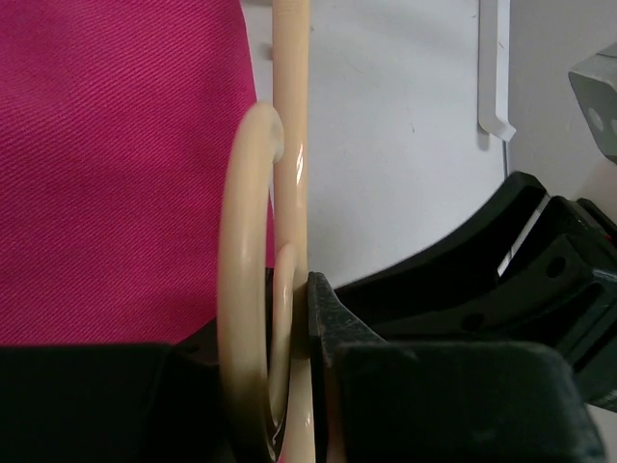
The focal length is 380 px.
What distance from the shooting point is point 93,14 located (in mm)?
142

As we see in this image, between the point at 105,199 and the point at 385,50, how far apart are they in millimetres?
241

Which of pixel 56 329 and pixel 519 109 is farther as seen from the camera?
pixel 519 109

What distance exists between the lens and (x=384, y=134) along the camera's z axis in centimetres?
29.7

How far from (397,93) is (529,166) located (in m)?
0.289

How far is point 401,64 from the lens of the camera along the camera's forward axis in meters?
0.309

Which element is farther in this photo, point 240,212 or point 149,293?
point 149,293

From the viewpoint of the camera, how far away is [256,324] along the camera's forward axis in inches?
2.69

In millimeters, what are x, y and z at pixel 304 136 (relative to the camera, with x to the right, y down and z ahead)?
(-3, -36, 136)

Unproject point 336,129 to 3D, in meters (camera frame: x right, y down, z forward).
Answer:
(0.018, -0.075, 0.263)

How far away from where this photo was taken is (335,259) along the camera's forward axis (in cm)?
26.4

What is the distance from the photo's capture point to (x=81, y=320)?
0.494 ft

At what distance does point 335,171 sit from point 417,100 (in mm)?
123

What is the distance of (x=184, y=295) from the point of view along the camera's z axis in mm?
177

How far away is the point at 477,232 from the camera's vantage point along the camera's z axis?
0.555ft

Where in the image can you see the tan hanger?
(290,116)

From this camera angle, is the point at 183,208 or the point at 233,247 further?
the point at 183,208

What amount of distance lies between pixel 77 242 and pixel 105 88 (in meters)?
0.062
